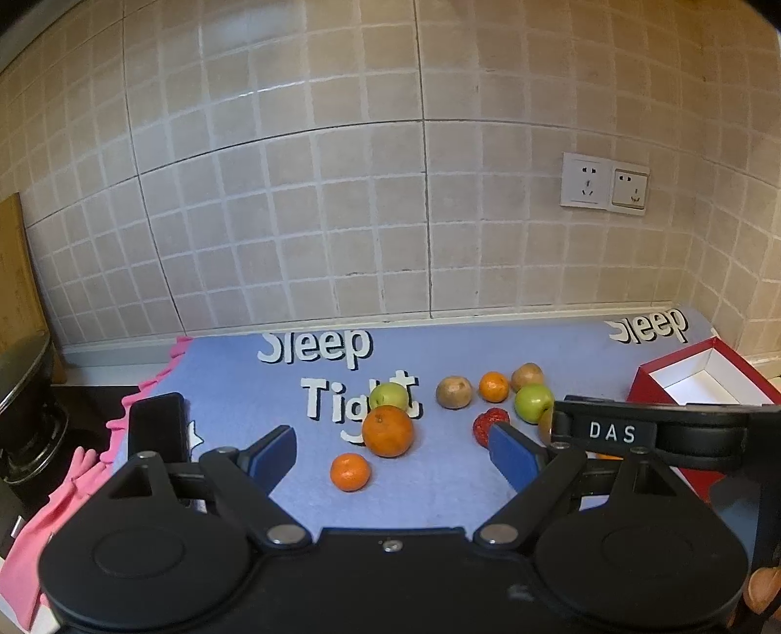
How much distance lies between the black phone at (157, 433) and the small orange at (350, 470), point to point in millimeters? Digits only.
224

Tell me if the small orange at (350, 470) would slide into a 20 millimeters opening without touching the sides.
nope

